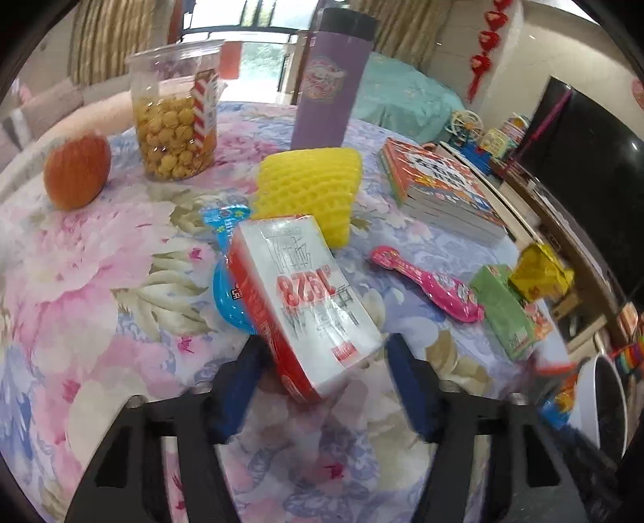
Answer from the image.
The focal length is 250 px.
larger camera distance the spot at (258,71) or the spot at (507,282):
The spot at (258,71).
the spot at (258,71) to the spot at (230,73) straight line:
33cm.
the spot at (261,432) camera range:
11cm.
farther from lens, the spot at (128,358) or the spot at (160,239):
The spot at (160,239).
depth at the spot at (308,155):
18cm.
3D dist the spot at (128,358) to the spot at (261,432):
9cm.
